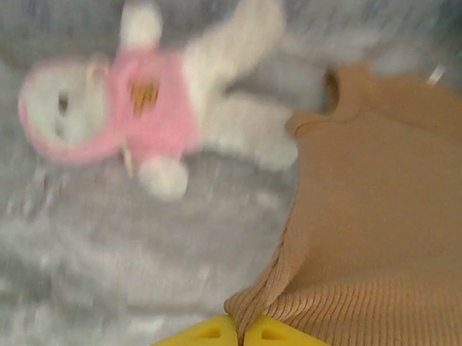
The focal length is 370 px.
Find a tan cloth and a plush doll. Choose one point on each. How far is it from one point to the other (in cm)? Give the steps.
Tan cloth: pixel (395, 173), depth ~ 38.7 cm
Plush doll: pixel (152, 105), depth ~ 39.5 cm
Offset across the image ~ 26.5 cm
Depth offset = 39.5 - 38.7 = 0.8 cm
Distance = sqrt(offset across the image**2 + depth offset**2) = sqrt(26.5**2 + 0.8**2) = 26.5 cm
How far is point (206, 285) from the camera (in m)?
0.41
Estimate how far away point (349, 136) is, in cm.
41.6
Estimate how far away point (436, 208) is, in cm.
36.1
